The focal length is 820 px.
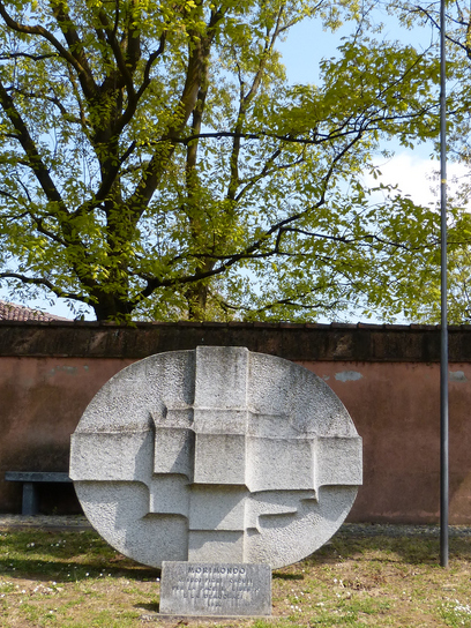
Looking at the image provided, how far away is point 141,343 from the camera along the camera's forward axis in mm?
9844

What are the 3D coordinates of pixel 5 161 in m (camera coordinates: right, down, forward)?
(-2.94, -1.95, 10.87)

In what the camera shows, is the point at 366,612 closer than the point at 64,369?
Yes

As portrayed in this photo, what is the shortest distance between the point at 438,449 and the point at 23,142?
267 inches

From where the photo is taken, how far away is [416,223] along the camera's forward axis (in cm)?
1103

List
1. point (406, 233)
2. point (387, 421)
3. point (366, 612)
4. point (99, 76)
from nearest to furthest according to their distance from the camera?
point (366, 612) < point (387, 421) < point (406, 233) < point (99, 76)

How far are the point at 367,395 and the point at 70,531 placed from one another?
3580 millimetres

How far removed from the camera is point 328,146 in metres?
11.8

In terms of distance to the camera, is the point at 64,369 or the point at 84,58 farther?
the point at 84,58

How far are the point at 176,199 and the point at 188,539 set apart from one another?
23.0 feet

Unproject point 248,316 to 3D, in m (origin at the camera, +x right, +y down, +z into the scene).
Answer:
(0.24, 0.06, 14.16)

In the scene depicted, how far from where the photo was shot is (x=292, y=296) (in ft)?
42.3

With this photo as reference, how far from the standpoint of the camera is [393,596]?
614 centimetres

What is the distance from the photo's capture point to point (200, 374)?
6.61 metres

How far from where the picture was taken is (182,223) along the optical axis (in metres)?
12.5

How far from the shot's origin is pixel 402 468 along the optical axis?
9130 millimetres

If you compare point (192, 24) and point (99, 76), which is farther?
point (99, 76)

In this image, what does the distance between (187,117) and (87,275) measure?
4179 mm

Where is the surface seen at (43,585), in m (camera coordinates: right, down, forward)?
(-1.48, 2.10, 6.33)

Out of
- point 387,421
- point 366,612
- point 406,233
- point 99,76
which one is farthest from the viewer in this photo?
point 99,76

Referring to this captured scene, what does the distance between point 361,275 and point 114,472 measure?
606cm

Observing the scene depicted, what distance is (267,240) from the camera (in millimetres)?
11997

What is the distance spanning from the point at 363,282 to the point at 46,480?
5.13 meters
